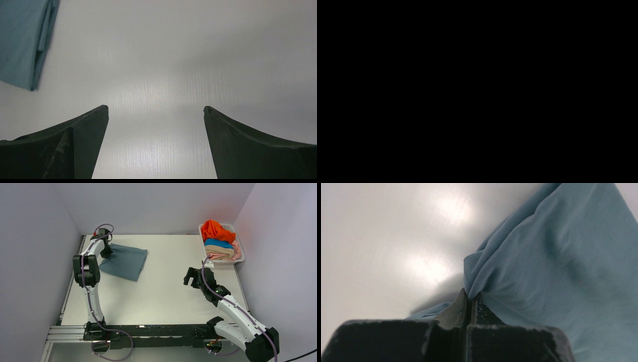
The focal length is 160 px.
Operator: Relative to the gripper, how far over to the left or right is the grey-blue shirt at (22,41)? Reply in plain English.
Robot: About 12.7 inches to the left, I think.
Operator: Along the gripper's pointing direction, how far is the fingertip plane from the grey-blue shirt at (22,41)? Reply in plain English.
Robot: 9.7 inches or so.
